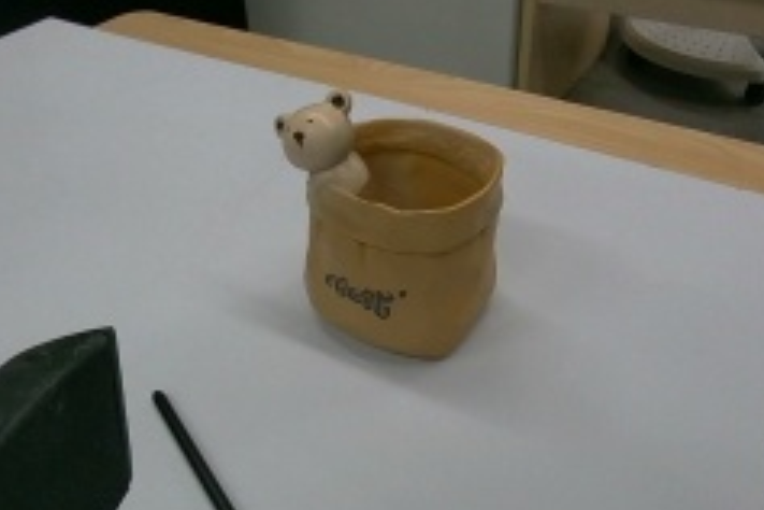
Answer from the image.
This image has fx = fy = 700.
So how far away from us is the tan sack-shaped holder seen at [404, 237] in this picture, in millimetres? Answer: 257 mm.
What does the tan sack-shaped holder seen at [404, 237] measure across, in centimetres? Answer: 7.2 cm.
